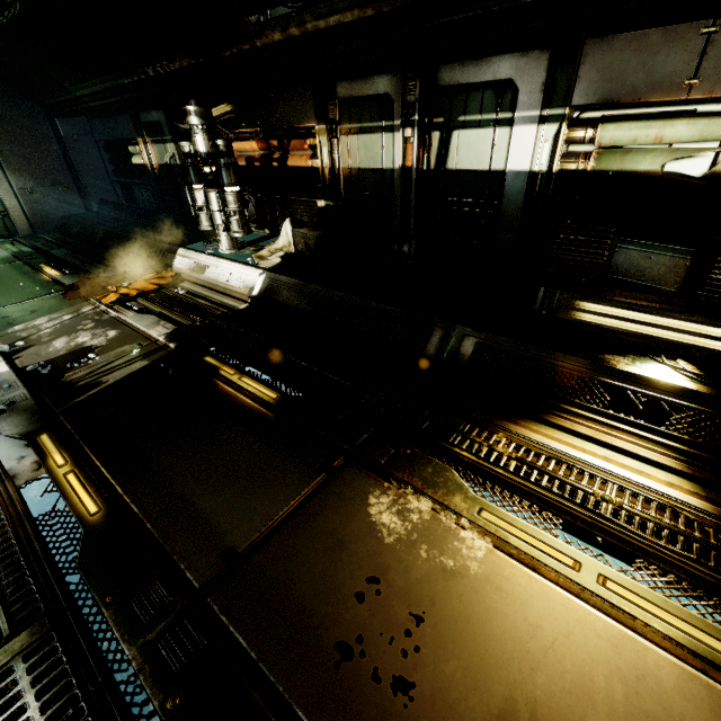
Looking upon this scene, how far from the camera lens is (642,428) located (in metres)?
3.08

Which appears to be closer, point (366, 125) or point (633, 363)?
point (633, 363)

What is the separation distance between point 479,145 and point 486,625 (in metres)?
5.31

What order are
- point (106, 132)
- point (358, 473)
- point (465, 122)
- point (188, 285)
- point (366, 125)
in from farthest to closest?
1. point (106, 132)
2. point (188, 285)
3. point (366, 125)
4. point (465, 122)
5. point (358, 473)

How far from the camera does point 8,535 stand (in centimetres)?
258

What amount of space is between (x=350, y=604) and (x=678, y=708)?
1.62 meters

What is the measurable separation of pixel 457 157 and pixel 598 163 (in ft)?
5.84

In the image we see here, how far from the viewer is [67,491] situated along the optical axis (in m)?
2.85

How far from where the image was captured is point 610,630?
1.96 meters

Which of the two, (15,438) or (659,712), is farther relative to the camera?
(15,438)

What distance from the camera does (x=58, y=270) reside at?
8.01m

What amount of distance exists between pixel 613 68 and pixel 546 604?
4.99 metres

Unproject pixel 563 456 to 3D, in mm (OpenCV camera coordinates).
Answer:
(1668, 790, 2957)

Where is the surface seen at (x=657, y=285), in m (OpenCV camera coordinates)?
(2.90, -0.73, 3.52)

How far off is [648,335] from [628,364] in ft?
1.90

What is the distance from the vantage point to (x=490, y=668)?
1847 mm

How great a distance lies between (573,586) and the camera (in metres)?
2.16

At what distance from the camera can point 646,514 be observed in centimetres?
251

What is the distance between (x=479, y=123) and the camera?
15.6ft

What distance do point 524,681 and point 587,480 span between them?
153 centimetres

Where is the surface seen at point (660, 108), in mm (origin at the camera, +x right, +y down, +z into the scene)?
(3169, -2657, 3805)

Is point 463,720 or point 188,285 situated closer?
point 463,720

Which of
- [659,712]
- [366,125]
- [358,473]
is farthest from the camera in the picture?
[366,125]
